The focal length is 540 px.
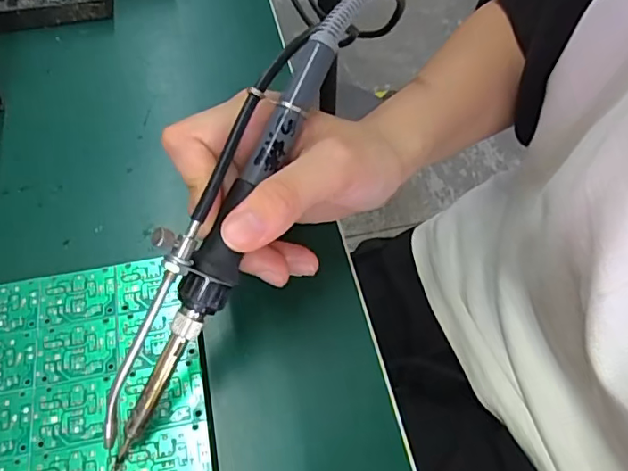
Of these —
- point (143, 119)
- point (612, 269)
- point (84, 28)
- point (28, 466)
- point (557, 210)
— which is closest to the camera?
point (28, 466)

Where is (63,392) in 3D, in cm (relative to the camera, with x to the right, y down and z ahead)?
(-10.4, 6.5, 22.3)

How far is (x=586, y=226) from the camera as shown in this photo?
252 mm

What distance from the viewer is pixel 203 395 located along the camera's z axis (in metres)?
0.226

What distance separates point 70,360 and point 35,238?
7.9 centimetres

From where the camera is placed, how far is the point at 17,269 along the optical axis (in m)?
0.264

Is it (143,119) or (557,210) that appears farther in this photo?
(143,119)

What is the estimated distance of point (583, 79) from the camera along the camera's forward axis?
11.08 inches

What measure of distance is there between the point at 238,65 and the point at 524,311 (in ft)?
0.791

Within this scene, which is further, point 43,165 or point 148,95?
point 148,95

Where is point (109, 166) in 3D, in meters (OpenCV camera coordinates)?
(-0.118, -0.040, 0.298)

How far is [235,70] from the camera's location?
0.356m

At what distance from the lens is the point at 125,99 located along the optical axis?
32.8 cm

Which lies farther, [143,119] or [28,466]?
[143,119]

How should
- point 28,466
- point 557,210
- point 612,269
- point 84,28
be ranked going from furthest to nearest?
point 84,28 → point 557,210 → point 612,269 → point 28,466

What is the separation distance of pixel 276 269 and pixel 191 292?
0.039 m

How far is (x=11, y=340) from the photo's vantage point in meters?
0.231

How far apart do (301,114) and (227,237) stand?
59 mm

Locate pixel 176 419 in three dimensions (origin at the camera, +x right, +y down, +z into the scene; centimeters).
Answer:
(-5.6, 7.3, 22.1)

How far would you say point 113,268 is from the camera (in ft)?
0.821

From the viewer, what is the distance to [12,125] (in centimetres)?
30.9

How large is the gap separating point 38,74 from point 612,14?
323 millimetres

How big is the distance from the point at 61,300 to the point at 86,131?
11.6 cm
